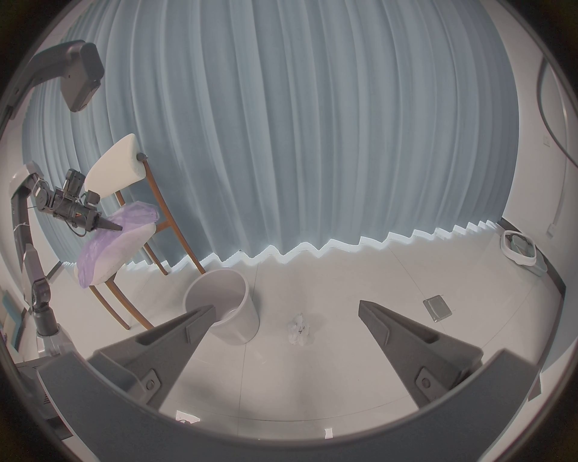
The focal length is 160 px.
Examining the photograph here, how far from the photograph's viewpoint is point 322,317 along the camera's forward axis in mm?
646

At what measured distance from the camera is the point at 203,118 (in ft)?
1.84

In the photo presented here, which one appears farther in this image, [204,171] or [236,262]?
[236,262]

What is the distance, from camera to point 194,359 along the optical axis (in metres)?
0.47

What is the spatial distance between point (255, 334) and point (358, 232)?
2.584ft

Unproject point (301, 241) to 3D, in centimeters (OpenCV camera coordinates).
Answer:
(8.9, 6.7, 104.5)

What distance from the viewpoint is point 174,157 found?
65.6 centimetres

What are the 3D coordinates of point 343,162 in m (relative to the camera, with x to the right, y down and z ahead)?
(0.255, -0.318, 0.666)

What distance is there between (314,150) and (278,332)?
2.650 feet

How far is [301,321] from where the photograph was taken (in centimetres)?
54.5

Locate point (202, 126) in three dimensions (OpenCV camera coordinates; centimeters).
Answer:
(-40.7, -49.2, 59.4)

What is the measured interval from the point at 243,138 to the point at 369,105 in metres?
0.58

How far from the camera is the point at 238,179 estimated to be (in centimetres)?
73.8

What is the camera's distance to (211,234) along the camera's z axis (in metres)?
0.88

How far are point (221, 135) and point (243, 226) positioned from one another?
1.589 ft

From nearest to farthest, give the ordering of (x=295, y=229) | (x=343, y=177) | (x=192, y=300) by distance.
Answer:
(x=192, y=300), (x=343, y=177), (x=295, y=229)

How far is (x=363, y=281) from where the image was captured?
2.605 ft

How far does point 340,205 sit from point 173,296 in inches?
44.78

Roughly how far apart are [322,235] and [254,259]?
482 mm

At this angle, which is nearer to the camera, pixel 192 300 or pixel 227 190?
pixel 192 300

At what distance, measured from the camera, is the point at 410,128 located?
0.55 metres

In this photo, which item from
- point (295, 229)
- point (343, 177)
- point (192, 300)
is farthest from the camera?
point (295, 229)

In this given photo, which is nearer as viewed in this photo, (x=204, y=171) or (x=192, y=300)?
(x=192, y=300)
